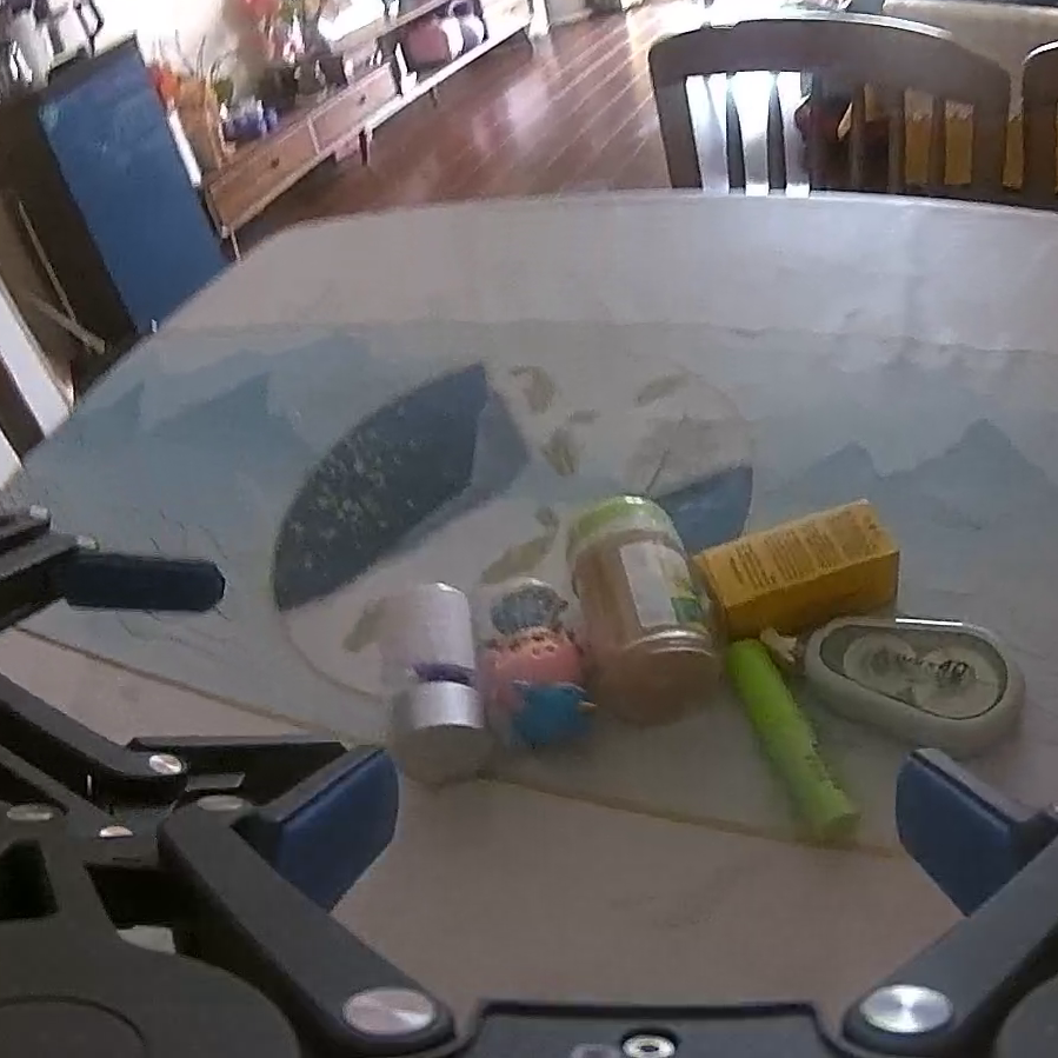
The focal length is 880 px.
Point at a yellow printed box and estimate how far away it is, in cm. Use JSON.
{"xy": [790, 577], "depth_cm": 31.4}
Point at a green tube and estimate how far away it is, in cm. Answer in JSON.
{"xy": [830, 817], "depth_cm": 26.4}
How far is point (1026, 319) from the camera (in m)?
0.45
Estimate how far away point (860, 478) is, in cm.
38.6
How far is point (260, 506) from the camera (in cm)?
44.5
